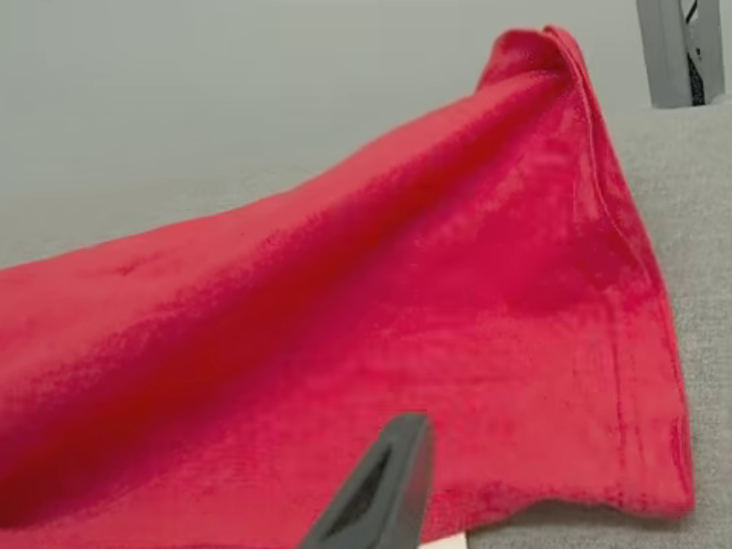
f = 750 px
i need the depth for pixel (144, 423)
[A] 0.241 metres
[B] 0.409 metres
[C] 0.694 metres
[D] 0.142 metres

[A]

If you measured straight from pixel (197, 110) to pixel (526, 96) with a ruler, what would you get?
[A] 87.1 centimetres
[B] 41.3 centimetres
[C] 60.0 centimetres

[C]

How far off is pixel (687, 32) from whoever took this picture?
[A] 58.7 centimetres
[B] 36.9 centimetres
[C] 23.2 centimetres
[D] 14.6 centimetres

[A]

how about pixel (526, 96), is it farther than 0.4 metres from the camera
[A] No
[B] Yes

[A]

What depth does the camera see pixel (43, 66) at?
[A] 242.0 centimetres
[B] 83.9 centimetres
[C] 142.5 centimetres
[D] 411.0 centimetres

[B]

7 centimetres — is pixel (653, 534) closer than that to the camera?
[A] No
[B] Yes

[A]

